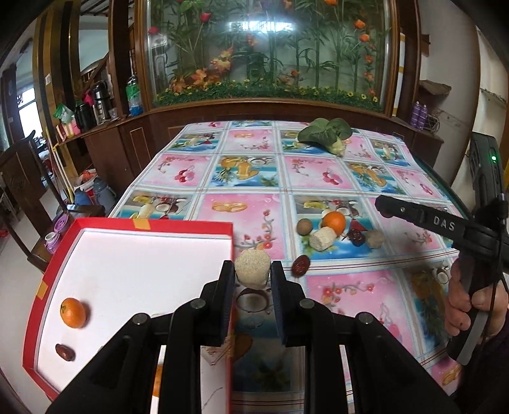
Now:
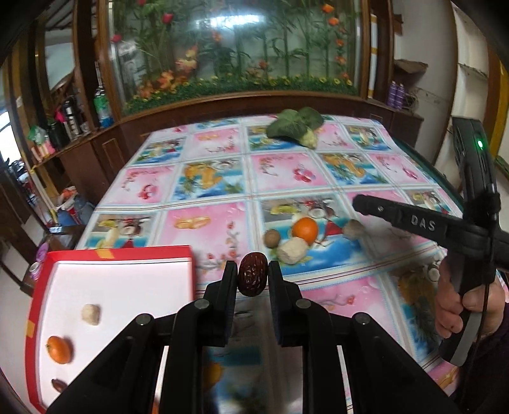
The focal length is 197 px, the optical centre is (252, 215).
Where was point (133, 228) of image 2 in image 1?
[168, 206]
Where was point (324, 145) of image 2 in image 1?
[350, 155]
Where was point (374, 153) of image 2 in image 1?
[395, 167]
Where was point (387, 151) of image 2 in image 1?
[407, 167]
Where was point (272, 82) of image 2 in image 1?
[302, 91]
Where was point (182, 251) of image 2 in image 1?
[224, 229]
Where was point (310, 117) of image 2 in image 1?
[340, 127]
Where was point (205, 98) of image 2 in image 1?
[236, 100]
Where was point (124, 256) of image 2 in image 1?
[163, 228]
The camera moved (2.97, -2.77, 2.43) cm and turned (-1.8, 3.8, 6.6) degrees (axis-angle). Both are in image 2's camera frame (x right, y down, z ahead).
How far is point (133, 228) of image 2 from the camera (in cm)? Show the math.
Same point in image 1: (168, 206)
Lens distortion: too large to triangulate
Depth by eye ≈ 26.7 cm
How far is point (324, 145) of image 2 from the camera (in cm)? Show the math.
Same point in image 1: (350, 155)
Lens distortion: too large to triangulate
Depth by eye ≈ 43.7 cm
